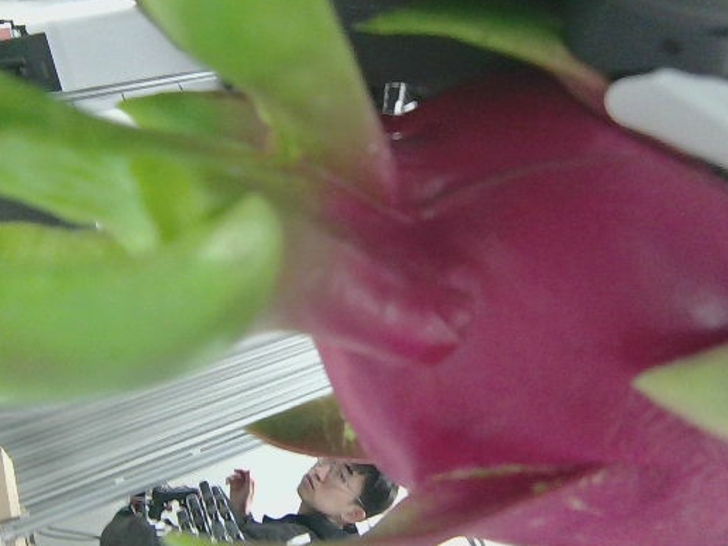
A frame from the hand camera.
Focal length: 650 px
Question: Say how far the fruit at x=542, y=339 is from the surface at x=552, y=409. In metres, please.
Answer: 0.012

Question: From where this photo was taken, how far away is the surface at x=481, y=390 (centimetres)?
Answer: 9.9

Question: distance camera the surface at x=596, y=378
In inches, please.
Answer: 3.8

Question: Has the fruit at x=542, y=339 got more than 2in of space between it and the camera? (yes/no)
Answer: yes

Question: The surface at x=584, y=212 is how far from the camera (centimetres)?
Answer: 9.3

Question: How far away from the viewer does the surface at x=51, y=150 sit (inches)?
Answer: 3.3

